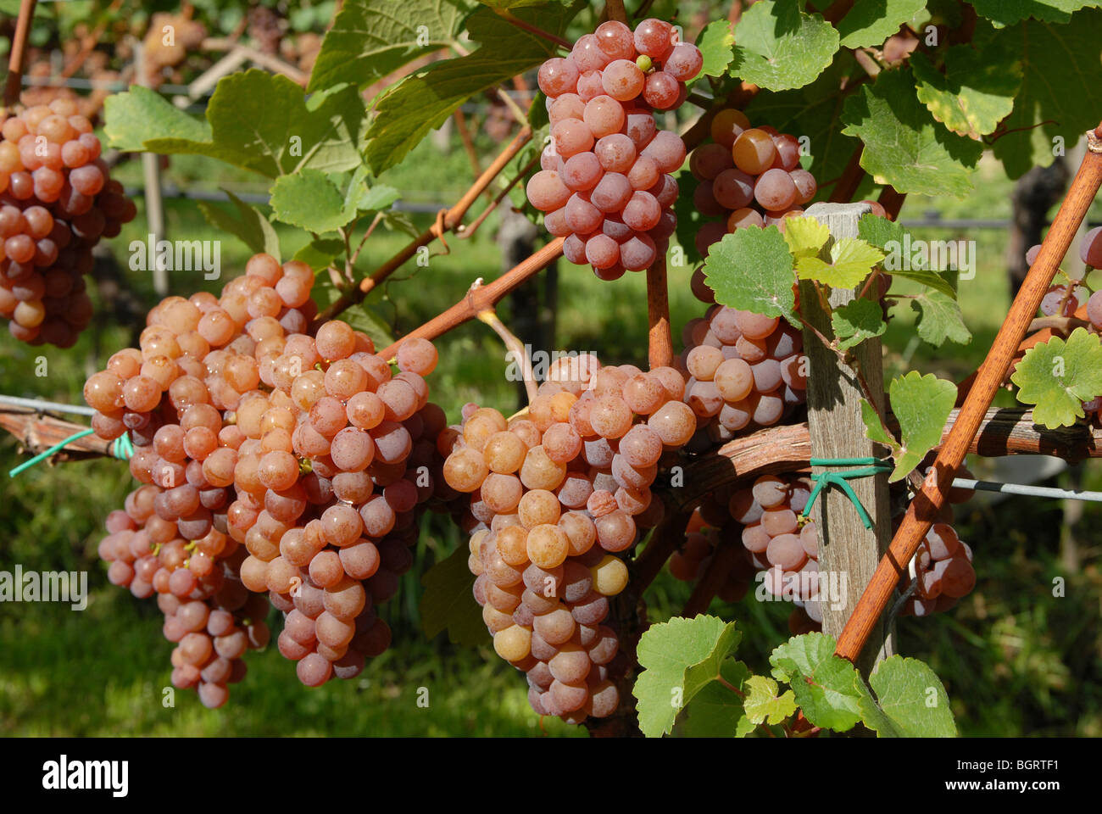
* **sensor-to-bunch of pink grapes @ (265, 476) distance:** 504 millimetres
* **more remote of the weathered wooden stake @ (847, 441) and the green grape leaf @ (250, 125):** the green grape leaf
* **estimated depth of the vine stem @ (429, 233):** 625 millimetres
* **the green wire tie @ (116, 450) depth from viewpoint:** 608 millimetres
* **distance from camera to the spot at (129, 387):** 558 millimetres
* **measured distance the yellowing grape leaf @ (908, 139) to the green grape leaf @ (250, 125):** 282 millimetres
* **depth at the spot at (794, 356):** 516 millimetres
